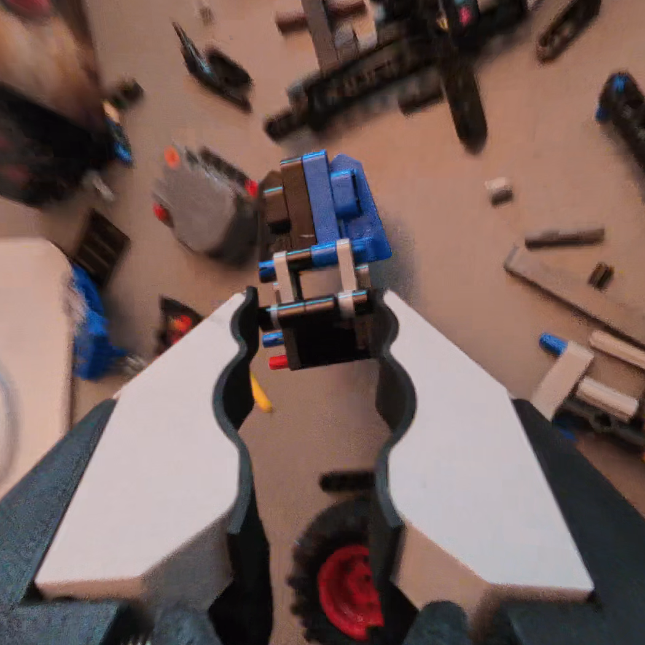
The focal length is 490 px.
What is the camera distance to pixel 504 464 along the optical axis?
7.9 centimetres

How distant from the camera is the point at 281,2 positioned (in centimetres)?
22.6

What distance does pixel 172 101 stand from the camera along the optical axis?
0.824 ft

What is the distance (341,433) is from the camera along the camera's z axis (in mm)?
200

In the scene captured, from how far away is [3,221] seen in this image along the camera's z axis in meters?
0.308

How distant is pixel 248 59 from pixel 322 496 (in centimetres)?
19.7

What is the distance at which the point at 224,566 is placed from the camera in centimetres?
6.9

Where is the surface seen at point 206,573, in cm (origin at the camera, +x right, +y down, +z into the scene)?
(-1.6, 3.5, 6.7)

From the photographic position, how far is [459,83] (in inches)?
6.85

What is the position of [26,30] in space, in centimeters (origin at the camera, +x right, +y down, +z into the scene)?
(-13.7, -13.4, 23.5)

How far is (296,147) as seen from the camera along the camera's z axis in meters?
0.218

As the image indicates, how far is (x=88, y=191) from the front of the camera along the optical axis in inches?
10.86

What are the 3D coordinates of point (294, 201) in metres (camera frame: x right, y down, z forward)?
(-0.009, -0.039, 0.165)
